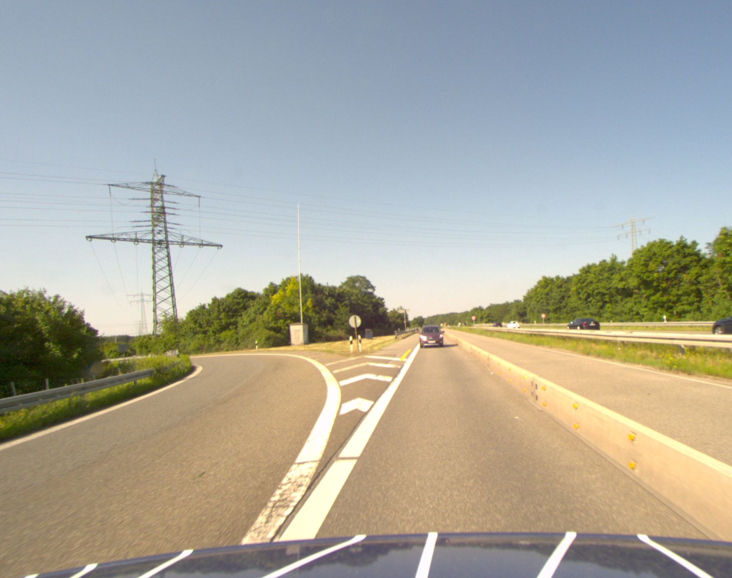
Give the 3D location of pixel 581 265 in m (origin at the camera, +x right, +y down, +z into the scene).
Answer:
(34.15, -3.68, 59.96)

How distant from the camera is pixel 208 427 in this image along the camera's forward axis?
817 cm

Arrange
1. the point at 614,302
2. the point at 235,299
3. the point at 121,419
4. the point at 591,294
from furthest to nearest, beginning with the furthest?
the point at 235,299 → the point at 591,294 → the point at 614,302 → the point at 121,419

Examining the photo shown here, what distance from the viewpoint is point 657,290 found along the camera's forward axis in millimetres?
41599

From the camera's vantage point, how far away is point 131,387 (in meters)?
15.2

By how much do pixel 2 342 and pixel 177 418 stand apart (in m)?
18.1

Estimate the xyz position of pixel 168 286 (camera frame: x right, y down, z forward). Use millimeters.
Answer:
(-34935, 236, 82553)

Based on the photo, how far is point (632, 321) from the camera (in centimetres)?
3978

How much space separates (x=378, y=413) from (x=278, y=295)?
6522cm

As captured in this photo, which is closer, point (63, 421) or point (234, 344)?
point (63, 421)

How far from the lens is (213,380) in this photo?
18265 mm

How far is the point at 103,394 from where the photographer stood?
1438 cm

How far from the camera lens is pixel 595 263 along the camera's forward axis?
58.8m

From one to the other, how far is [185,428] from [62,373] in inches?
725

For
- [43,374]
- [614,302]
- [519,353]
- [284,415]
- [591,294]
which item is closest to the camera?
[284,415]

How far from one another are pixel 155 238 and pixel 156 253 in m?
2.63

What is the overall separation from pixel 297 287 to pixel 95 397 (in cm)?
5669

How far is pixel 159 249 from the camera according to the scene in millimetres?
80465

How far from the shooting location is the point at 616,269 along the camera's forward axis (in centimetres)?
5105

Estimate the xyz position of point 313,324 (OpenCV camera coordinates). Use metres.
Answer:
(-7.50, 5.82, 65.65)

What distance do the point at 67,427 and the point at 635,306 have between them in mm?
52893

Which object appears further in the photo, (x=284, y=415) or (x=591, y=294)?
(x=591, y=294)

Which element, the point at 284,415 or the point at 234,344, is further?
the point at 234,344
